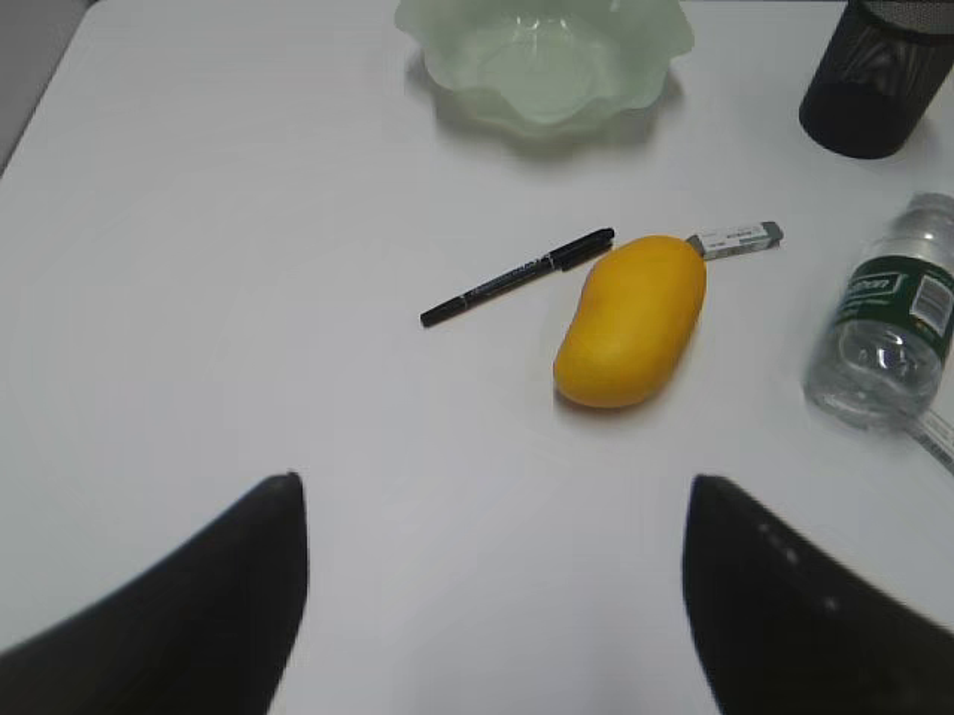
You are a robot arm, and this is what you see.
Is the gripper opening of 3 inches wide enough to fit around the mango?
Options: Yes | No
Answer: Yes
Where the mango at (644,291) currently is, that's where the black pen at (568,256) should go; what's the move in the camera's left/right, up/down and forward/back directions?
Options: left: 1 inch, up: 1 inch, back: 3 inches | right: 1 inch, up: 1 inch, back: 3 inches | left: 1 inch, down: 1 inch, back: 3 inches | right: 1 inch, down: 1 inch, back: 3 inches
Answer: right: 1 inch, down: 1 inch, back: 3 inches
